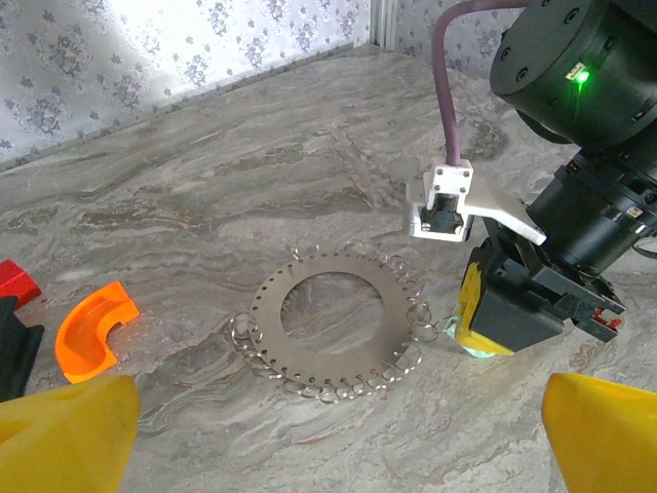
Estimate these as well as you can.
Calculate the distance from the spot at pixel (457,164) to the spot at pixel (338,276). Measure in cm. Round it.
Approx. 18 cm
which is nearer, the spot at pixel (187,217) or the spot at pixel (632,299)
The spot at pixel (632,299)
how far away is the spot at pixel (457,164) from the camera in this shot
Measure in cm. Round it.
Approx. 21 cm
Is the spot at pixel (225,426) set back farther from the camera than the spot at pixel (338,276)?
No
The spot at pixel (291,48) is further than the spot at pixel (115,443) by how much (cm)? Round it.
Approx. 67 cm
